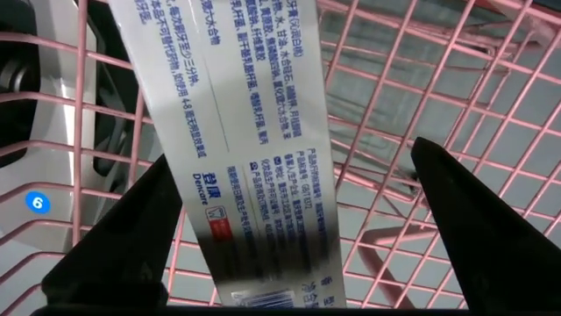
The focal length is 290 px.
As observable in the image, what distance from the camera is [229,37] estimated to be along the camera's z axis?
0.061m

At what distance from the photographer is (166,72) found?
6.4 cm

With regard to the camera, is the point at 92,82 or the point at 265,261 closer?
the point at 265,261

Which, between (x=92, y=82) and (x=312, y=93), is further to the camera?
(x=92, y=82)

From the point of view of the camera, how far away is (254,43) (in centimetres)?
6.3

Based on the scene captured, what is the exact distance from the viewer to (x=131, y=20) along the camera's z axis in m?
0.059

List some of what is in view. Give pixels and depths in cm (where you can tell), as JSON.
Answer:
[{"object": "long white toothpaste box", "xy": [245, 175], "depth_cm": 7.7}, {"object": "pink wire cart", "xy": [492, 96]}]

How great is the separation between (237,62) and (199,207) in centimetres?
4.0

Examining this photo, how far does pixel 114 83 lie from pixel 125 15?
0.618 m

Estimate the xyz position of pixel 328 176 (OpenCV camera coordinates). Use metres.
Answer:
(0.014, 0.004, 0.081)

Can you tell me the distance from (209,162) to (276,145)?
18 mm

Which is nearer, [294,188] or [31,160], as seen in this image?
[294,188]

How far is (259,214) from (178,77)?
0.042 metres

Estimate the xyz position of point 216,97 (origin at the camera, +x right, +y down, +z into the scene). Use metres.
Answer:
(-0.014, -0.015, 0.067)

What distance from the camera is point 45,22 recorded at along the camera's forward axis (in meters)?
0.476

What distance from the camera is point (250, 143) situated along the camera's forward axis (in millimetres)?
73

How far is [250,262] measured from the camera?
0.293 ft

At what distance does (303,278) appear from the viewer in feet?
0.313
